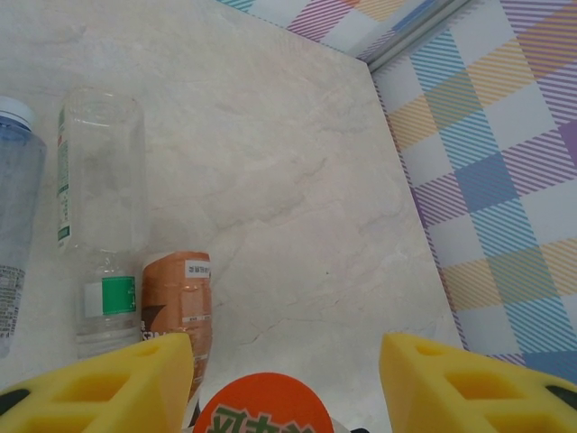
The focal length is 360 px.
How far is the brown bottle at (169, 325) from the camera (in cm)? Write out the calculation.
Physical size ≈ 5.3 cm
Endpoints: (143, 326), (211, 324)
Size in pixels = sqrt((211 - 143)^2 + (326 - 324)^2) = 68 px
Depth = focal length * physical size / size in pixels = 360 * 5.3 / 68 = 28.1 cm
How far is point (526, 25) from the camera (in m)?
0.592
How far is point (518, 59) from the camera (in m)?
0.604
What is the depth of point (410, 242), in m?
0.645
